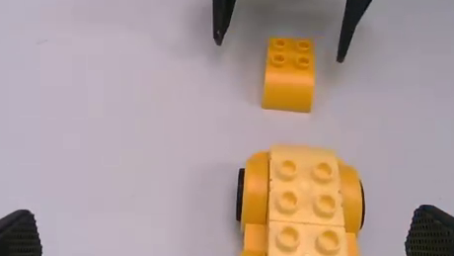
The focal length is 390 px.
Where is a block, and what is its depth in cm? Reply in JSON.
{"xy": [288, 75], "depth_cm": 24.5}
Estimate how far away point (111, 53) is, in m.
0.294
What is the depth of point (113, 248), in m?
0.194
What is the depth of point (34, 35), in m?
0.311
